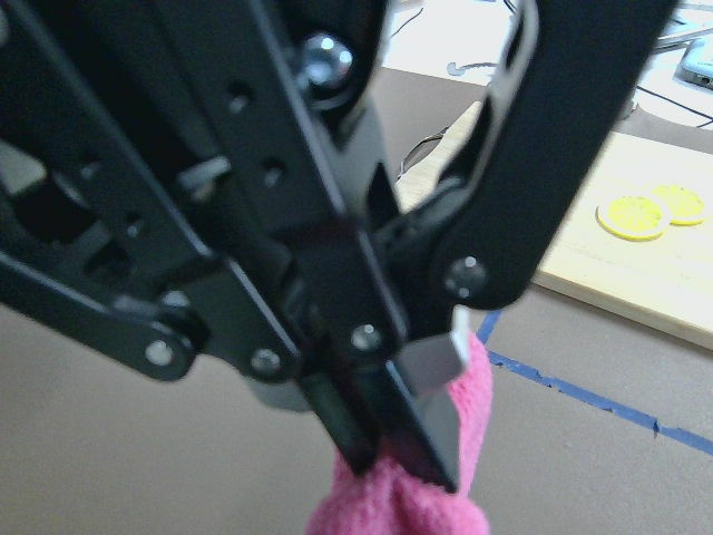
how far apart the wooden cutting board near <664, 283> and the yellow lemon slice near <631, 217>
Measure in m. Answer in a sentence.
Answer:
distance from the wooden cutting board near <664, 283> to the yellow lemon slice near <631, 217> is roughly 0.074 m
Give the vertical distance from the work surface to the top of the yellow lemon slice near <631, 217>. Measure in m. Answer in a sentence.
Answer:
The top of the yellow lemon slice near <631, 217> is 0.023 m above the work surface.
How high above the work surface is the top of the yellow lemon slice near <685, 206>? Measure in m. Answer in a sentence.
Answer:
Measured up from the work surface, the highest point of the yellow lemon slice near <685, 206> is at 0.019 m.
